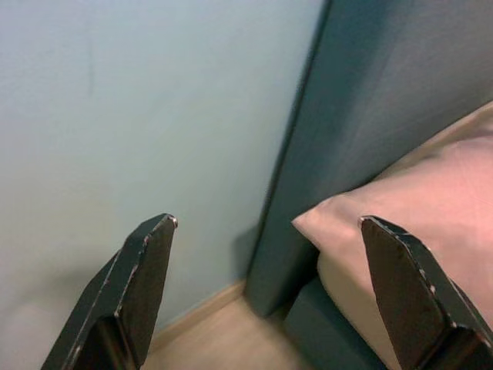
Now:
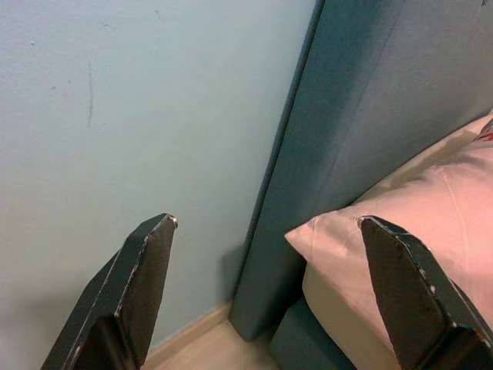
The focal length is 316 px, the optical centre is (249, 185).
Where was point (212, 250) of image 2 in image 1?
[226, 230]
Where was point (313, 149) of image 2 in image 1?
[330, 126]
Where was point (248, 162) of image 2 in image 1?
[261, 140]
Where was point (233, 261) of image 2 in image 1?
[247, 240]
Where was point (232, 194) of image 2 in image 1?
[245, 173]
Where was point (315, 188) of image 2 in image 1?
[331, 167]
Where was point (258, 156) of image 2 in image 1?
[272, 134]
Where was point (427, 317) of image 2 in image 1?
on the gripper
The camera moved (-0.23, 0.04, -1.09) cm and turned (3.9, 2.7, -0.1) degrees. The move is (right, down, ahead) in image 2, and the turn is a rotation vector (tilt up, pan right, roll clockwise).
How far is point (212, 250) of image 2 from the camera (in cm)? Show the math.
Same point in image 1: (226, 230)
Lens distortion: small
Without the rotation = (226, 230) rotated by (-3.9, -2.7, 0.1) degrees = (210, 252)
Shift in x = 210 − 212 = -2 px, too small to triangulate
Depth by eye ≈ 56.7 cm
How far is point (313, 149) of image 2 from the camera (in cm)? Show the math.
Same point in image 1: (330, 126)
Lens distortion: small
Without the rotation = (330, 126) rotated by (-3.9, -2.7, 0.1) degrees = (314, 149)
Shift in x = 314 − 313 = 1 px, too small to triangulate
Depth by eye ≈ 40.9 cm
